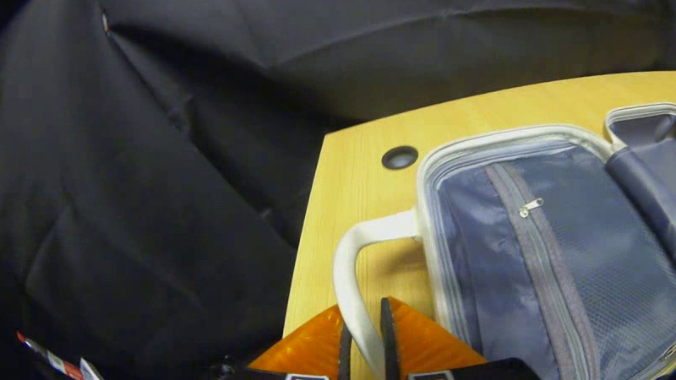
Q1. What's the camera's distance to the wooden table at [345, 194]? Measure in mm.
A1. ~333mm.

Q2. Please report the distance between the lens and the small suitcase at [564, 262]. Measure in mm.
A2. ~123mm.

Q3. Has point [457, 51] got more than 200mm of space between it and the camera? True or false?
A3. True.

